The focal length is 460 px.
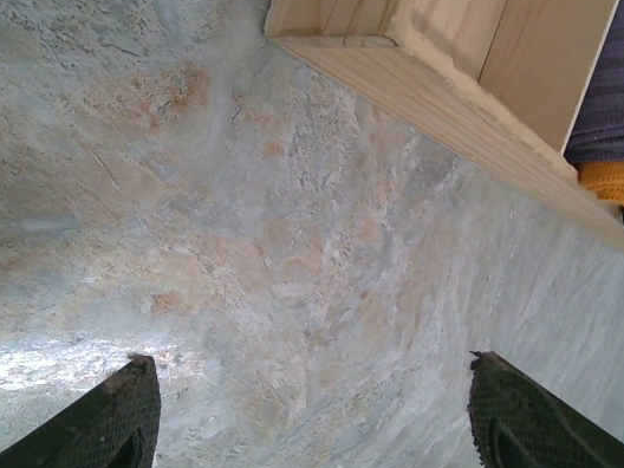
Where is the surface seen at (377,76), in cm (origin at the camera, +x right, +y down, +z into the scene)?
(1.8, -4.4, 12.8)

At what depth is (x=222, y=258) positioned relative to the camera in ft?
0.489

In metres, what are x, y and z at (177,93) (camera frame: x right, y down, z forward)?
(-0.036, -0.038, 0.124)

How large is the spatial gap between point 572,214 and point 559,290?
0.327 ft

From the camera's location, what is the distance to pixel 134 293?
0.133 meters

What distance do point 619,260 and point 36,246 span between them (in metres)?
0.511

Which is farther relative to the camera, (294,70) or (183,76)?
(294,70)

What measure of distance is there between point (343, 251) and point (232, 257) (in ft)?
0.170

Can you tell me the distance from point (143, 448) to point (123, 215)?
2.42 inches

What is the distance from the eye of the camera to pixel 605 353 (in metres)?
0.529

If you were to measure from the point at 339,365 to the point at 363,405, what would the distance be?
3.6cm

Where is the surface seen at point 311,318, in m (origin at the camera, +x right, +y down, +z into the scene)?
(0.000, 0.033, 0.185)

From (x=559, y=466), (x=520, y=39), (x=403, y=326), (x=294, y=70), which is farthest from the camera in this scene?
(x=403, y=326)

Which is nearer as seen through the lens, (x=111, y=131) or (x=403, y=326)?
(x=111, y=131)

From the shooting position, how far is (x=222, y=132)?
136mm

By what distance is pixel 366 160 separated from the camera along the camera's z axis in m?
0.179

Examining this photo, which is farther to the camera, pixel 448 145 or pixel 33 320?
pixel 448 145

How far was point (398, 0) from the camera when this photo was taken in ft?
0.311

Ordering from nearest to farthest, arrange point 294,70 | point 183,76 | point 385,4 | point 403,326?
point 385,4 < point 183,76 < point 294,70 < point 403,326

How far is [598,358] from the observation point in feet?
1.685

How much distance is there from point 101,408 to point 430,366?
0.219m

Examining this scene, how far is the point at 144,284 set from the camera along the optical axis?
0.134 m

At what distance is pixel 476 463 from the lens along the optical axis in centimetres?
35.3
